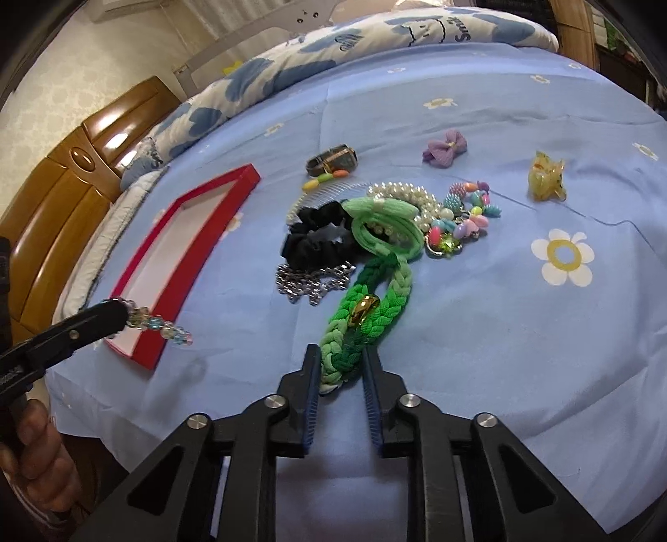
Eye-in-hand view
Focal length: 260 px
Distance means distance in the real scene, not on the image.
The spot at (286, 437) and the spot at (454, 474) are 4.9 centimetres apart.
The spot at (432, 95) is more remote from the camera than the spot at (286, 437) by 23.9 centimetres.
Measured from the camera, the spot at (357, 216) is 15.7 centimetres away.
